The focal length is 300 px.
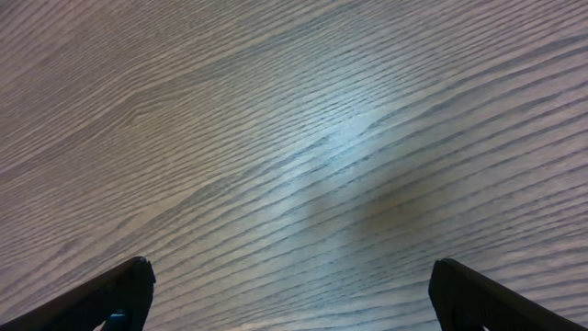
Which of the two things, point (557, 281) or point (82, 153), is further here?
point (82, 153)

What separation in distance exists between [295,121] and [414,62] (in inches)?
3.80

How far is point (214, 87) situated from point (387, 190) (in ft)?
0.53

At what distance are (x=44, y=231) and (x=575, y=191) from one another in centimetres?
44.7

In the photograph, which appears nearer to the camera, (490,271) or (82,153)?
(490,271)

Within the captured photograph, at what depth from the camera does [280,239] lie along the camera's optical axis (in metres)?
0.24

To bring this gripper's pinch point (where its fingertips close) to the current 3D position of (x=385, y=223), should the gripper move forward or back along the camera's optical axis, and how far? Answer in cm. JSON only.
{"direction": "forward", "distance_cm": 12.3}

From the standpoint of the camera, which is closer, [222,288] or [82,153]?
[222,288]

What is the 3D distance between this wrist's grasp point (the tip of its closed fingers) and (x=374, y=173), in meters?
0.14

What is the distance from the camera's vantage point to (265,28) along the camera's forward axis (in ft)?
0.78

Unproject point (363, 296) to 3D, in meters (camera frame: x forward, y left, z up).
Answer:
(0.223, -0.054, -0.099)

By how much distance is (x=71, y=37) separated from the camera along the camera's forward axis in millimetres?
286

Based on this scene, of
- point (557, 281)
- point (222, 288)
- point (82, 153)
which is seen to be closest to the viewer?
point (557, 281)

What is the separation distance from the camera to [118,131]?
27.4cm

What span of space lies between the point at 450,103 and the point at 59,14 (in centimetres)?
36.4

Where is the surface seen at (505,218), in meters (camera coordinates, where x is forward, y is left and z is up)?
(0.199, -0.145, -0.037)

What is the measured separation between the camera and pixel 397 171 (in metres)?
0.22

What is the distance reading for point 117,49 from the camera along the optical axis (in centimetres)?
27.3

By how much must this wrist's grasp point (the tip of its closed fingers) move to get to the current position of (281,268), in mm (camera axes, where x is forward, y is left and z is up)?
(143, 8, -48)

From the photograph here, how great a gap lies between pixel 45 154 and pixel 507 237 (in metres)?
0.41

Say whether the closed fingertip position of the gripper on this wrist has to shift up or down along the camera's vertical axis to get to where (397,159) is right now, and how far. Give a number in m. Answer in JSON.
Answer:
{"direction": "up", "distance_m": 0.038}

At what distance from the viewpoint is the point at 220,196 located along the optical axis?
0.25 m

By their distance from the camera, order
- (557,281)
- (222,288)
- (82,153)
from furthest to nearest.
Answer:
(82,153)
(222,288)
(557,281)

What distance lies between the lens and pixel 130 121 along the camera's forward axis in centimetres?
27.1

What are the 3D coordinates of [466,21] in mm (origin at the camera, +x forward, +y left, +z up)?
(204, -121, 99)

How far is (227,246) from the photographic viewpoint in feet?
0.82

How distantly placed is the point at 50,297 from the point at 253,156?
0.848ft
